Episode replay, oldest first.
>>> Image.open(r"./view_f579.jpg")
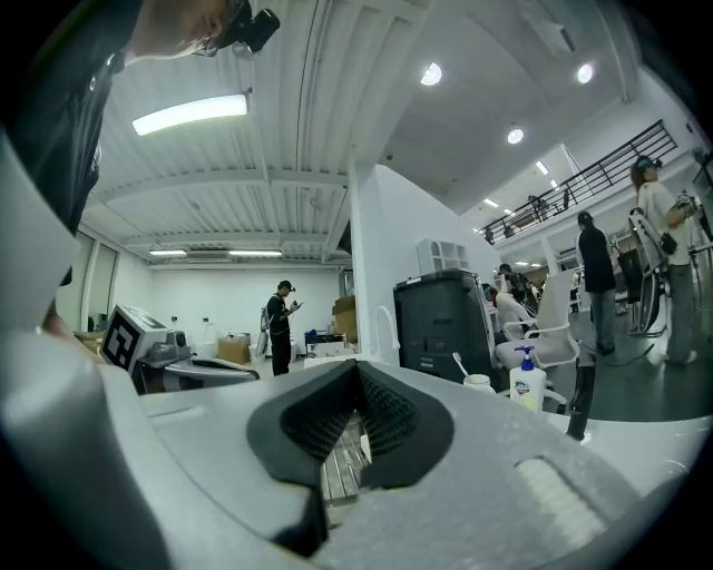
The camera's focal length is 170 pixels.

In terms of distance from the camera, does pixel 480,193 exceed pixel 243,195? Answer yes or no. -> Yes
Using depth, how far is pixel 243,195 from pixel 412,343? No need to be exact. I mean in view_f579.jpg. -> About 291 centimetres
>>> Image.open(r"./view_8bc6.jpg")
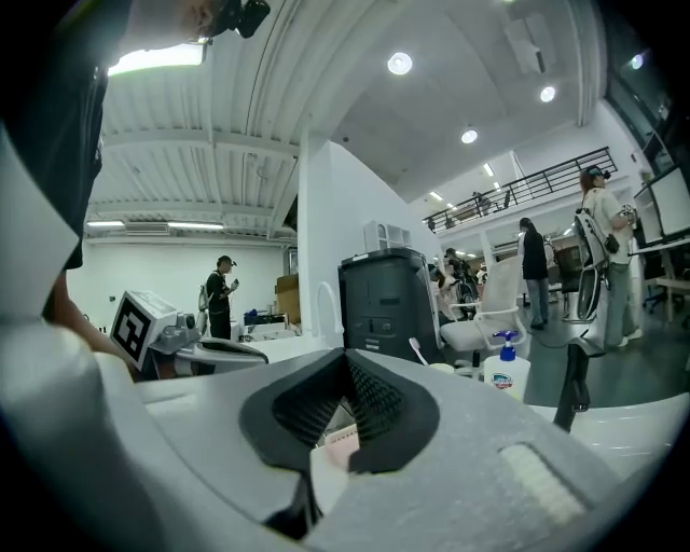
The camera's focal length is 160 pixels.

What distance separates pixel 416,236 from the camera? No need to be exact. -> About 340 centimetres
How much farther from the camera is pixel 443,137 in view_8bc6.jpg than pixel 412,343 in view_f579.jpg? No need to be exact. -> 271 centimetres
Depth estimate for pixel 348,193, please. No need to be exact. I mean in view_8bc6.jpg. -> About 252 centimetres
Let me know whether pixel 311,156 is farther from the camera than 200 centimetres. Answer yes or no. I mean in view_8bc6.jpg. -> No
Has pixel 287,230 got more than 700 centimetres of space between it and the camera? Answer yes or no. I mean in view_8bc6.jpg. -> No
